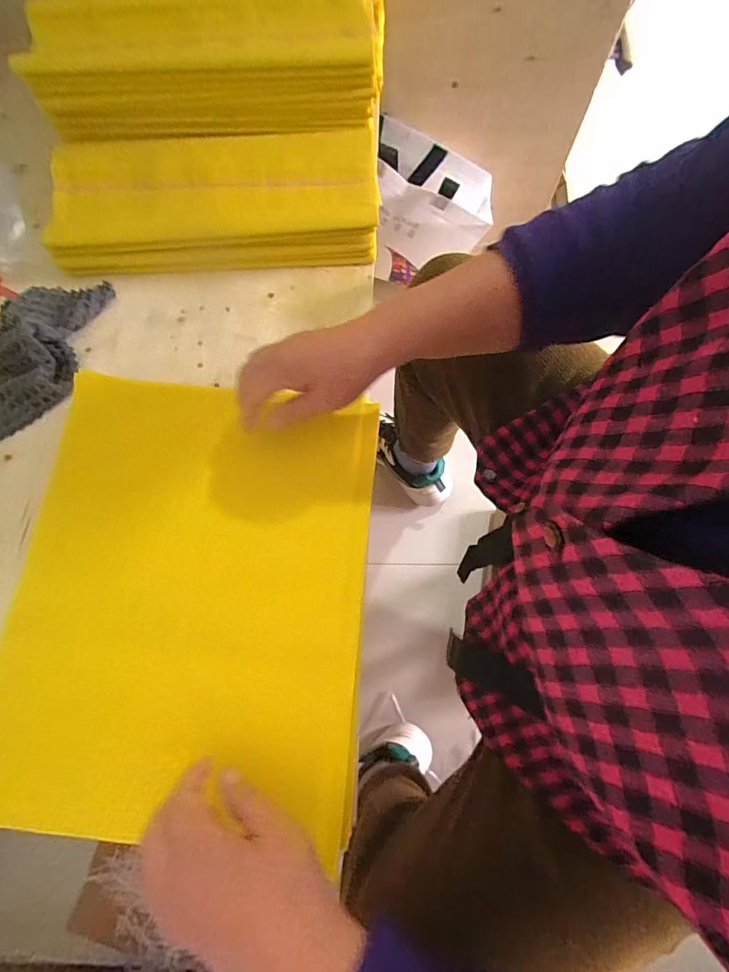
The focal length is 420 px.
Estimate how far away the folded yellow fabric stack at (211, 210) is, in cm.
49.0
